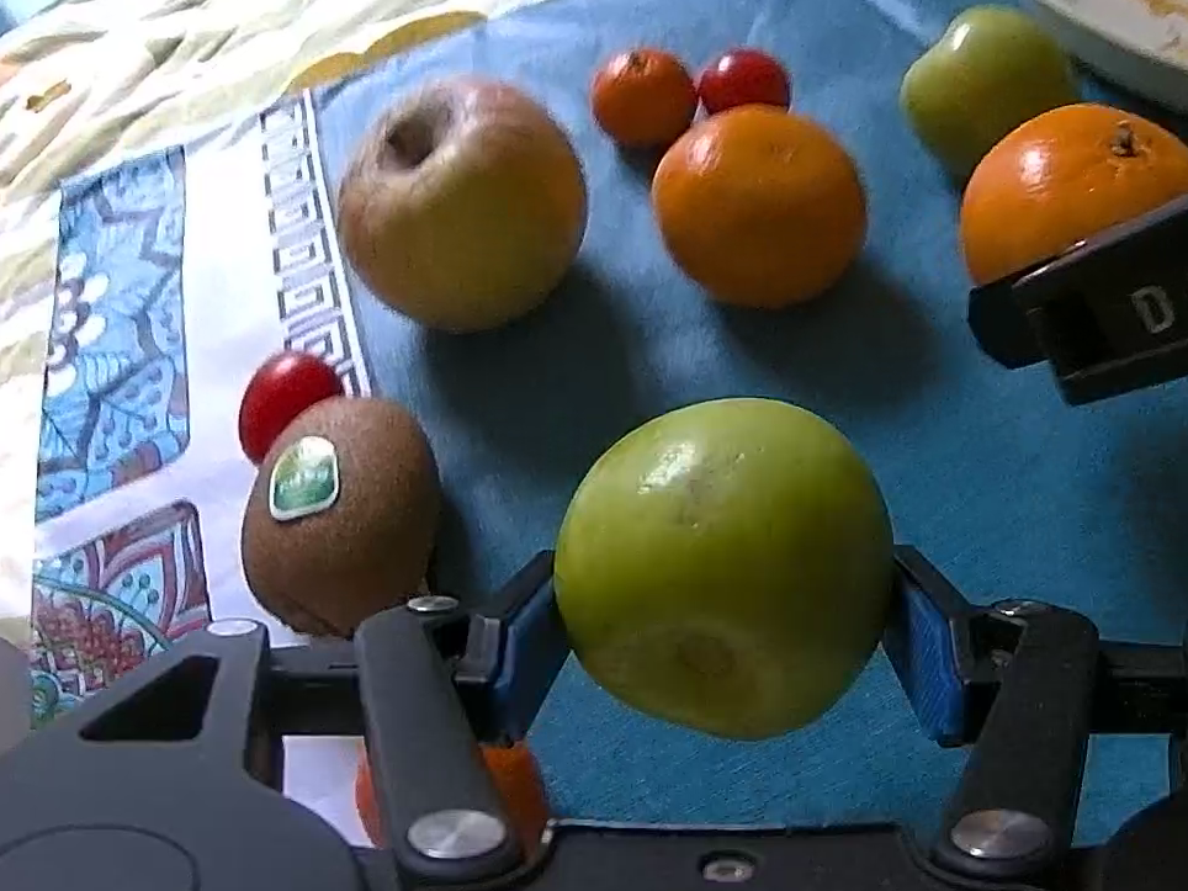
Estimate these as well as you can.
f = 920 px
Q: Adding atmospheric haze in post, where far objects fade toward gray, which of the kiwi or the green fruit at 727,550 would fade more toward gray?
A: the kiwi
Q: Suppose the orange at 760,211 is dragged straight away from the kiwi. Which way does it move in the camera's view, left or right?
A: right
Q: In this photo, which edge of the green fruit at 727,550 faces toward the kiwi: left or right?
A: left
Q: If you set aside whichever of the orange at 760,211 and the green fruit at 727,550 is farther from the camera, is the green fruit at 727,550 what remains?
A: yes
